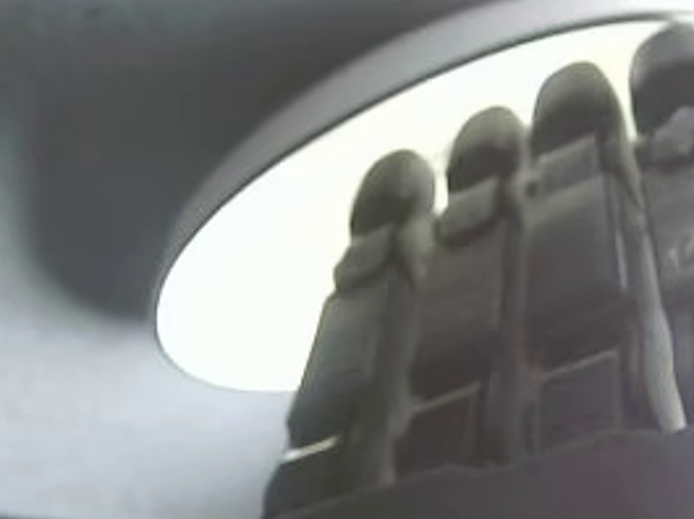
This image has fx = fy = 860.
| estimated depth of the spot at <111, 116> | 0.195 metres |
| the spot at <43, 307> depth (from camera) | 0.255 metres |
| the spot at <168, 9> camera distance | 0.174 metres |
| the spot at <129, 357> depth from viewpoint | 0.306 metres |
| the spot at <129, 158> camera distance | 0.209 metres |
| viewer distance to the spot at <129, 140> | 0.203 metres |
